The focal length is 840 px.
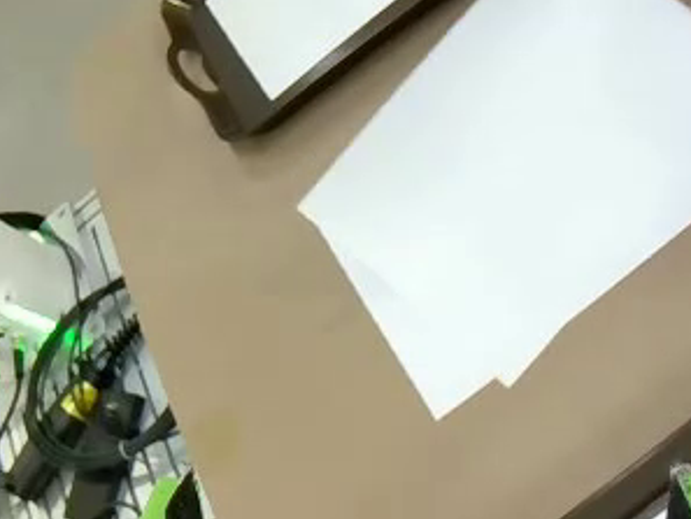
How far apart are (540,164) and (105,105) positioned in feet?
1.73

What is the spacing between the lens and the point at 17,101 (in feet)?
9.27

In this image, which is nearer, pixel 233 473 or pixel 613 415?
pixel 613 415

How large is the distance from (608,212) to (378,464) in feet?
0.75

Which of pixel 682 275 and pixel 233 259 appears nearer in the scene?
pixel 682 275

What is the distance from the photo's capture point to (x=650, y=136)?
55.1 cm

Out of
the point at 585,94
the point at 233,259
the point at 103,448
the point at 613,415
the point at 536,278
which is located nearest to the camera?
the point at 613,415

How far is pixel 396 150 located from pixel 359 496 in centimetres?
27.2

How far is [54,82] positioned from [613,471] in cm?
265.4

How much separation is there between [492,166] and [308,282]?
167mm

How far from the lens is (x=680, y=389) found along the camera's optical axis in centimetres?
46.8

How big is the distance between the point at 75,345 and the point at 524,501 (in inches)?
24.32

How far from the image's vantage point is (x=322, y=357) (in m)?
0.61

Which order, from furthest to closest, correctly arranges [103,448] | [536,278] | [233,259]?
1. [103,448]
2. [233,259]
3. [536,278]

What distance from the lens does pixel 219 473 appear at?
0.61 m

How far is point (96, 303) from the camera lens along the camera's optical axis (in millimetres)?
949

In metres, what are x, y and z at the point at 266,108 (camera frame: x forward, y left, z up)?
(0.756, 0.073, 0.137)

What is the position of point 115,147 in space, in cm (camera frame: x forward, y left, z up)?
(85.6, 24.4, 11.6)

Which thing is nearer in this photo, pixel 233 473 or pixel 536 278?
pixel 536 278

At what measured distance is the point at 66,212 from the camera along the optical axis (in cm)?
107.5

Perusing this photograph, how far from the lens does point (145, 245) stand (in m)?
0.76

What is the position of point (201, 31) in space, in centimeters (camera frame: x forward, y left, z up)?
(85.8, 15.6, 23.9)

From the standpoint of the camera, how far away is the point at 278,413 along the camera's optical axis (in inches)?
24.02
